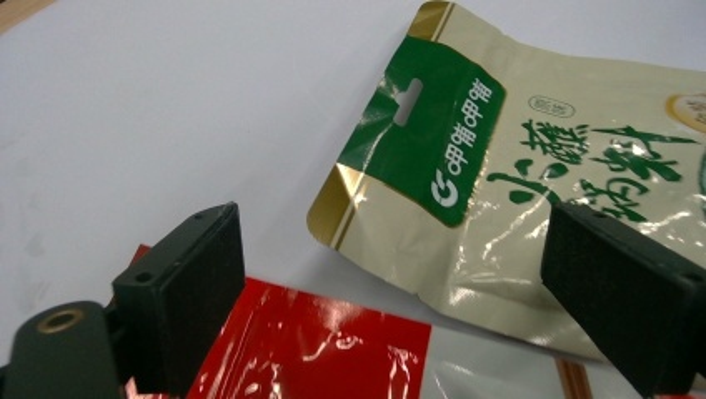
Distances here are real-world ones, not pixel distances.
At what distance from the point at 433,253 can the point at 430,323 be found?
22 millimetres

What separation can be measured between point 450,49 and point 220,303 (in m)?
0.13

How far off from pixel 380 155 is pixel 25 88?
0.21 m

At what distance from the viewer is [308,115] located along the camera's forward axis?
0.533 ft

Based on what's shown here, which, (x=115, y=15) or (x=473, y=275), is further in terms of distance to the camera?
(x=115, y=15)

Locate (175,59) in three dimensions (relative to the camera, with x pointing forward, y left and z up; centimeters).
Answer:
(19.2, 9.5, 7.5)

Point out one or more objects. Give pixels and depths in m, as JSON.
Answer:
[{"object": "red pouch", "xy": [312, 353], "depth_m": 0.110}]

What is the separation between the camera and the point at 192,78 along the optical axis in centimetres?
18.3

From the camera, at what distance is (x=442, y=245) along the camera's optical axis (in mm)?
119

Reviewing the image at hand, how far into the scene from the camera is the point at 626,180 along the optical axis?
0.12m

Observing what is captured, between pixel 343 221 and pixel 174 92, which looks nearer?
pixel 343 221

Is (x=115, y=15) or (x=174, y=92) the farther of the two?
(x=115, y=15)

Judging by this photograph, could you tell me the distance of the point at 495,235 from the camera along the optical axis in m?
0.12

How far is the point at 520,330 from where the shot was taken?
10.7 cm

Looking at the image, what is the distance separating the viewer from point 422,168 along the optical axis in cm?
12.4

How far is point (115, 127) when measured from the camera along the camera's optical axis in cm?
17.4

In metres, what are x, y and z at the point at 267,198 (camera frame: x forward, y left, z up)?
(0.146, 0.035, 0.000)

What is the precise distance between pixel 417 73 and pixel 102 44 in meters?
0.19
